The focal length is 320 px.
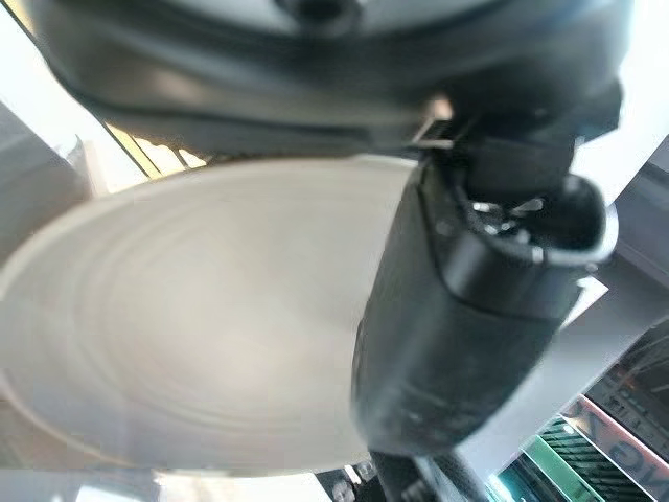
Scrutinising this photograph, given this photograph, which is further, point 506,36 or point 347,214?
point 347,214

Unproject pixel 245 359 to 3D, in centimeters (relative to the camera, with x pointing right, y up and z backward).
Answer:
(-5.2, -4.7, -16.2)

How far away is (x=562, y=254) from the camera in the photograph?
0.168ft

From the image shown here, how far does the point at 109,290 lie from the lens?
0.109 m

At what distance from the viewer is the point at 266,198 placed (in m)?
0.095

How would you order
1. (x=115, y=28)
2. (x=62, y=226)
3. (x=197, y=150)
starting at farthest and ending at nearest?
(x=62, y=226)
(x=197, y=150)
(x=115, y=28)

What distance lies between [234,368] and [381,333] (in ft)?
0.393

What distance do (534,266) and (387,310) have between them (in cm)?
3.0

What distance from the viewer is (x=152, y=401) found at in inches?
6.27

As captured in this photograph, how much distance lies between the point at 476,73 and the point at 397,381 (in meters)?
0.061

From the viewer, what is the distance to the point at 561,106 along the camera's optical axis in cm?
5.1

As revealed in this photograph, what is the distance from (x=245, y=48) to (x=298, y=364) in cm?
15.4

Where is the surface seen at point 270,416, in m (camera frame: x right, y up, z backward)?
(-0.046, -0.089, -0.190)

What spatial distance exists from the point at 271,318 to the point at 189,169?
82 millimetres

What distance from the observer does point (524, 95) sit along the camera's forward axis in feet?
0.162

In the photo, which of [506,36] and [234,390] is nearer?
[506,36]

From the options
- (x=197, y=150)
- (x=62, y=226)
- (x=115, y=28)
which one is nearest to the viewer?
(x=115, y=28)

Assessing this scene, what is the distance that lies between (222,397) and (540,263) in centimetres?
17.6

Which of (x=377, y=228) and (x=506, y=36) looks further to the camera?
(x=377, y=228)

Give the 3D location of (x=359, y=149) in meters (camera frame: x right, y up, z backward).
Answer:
(0.002, 0.022, -0.061)

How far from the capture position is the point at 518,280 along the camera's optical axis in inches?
1.99

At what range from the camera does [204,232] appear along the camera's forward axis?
0.330 ft

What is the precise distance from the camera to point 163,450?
0.566 feet
